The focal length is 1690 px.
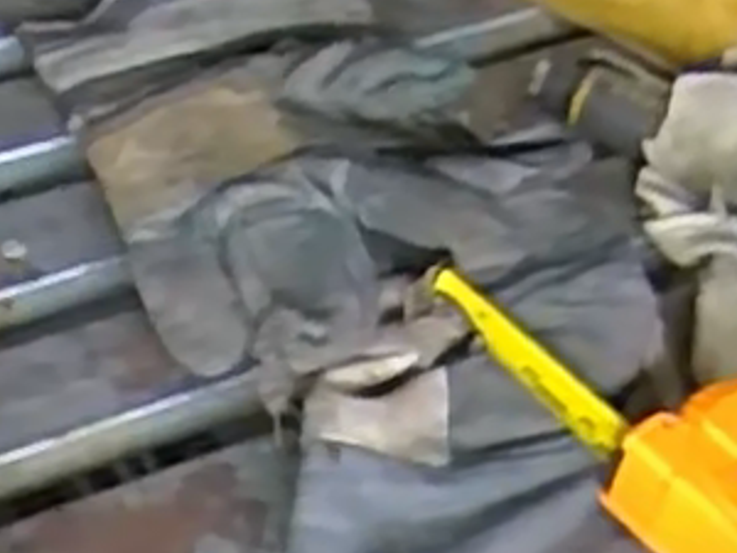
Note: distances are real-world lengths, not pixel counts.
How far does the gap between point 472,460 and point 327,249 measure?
94 mm

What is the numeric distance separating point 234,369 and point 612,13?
10.42 inches

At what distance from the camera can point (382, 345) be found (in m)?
0.58

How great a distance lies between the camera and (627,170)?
694 mm

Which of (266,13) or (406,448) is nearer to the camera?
(406,448)

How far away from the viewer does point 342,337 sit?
1.882ft

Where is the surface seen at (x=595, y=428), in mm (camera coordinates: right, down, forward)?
(72, 49, 546)

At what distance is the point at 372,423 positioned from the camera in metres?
0.55

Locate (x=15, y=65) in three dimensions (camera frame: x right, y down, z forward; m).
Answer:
(-0.151, -0.091, 0.716)

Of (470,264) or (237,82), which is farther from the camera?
(237,82)

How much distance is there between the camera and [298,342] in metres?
0.57

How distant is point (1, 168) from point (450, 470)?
0.24 m

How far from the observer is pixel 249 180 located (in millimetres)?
610

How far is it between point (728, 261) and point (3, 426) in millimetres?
269

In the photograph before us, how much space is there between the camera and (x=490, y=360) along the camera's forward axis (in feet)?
1.90

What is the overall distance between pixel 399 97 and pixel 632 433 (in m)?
0.17

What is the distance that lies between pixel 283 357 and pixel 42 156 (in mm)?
167

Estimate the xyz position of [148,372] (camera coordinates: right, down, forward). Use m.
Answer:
(-0.078, 0.034, 0.594)

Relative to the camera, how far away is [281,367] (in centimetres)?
56.9

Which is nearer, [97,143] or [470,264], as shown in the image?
[470,264]

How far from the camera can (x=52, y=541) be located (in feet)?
1.76
